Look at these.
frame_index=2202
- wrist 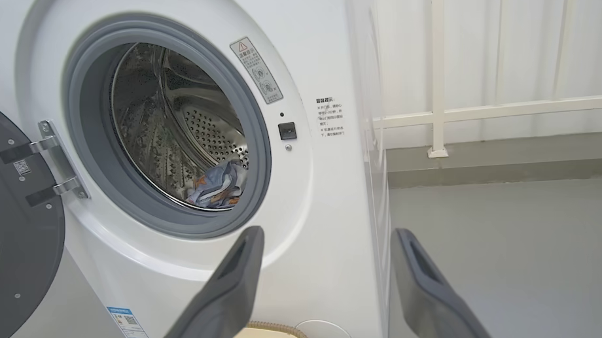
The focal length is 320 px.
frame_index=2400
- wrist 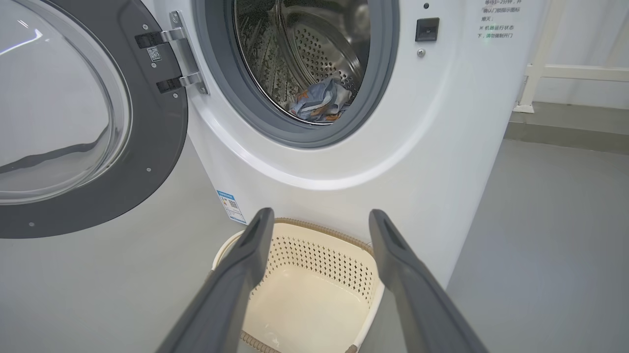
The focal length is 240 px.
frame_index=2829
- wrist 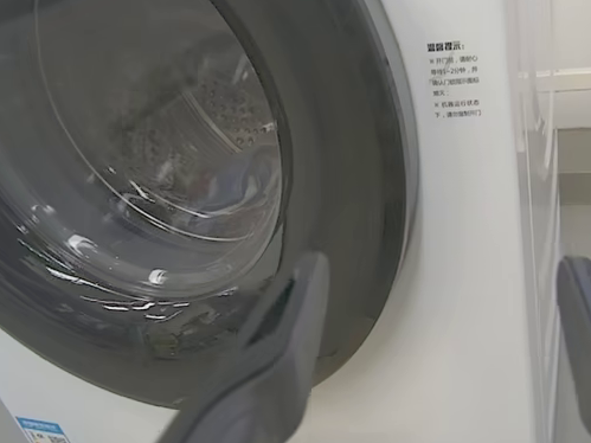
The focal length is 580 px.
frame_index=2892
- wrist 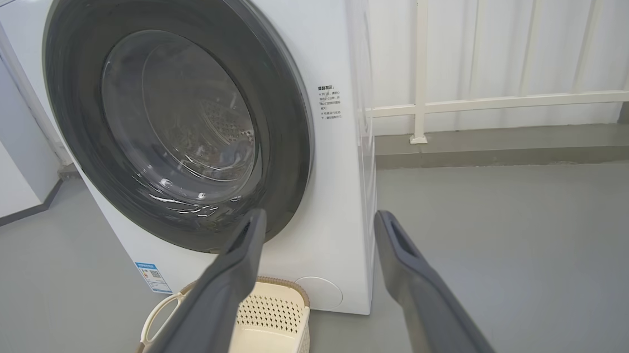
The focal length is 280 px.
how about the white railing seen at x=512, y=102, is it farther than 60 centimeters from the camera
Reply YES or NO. YES
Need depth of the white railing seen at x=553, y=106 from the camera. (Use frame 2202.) approx. 102.1 centimeters
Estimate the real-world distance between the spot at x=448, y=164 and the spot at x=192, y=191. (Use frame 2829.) approx. 24.5 centimeters
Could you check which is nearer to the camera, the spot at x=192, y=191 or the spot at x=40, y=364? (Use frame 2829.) the spot at x=192, y=191
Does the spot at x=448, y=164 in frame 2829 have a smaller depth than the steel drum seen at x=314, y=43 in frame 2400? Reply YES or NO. YES
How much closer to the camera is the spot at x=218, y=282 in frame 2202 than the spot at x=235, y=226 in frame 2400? 61.2 centimeters
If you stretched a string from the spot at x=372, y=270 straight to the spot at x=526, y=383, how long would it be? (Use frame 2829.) approx. 15.2 centimeters
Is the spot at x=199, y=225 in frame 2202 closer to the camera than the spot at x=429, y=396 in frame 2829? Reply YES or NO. NO
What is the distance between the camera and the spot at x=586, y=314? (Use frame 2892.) approx. 49.4 centimeters
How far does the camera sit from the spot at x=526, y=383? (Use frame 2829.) approx. 40.7 centimeters
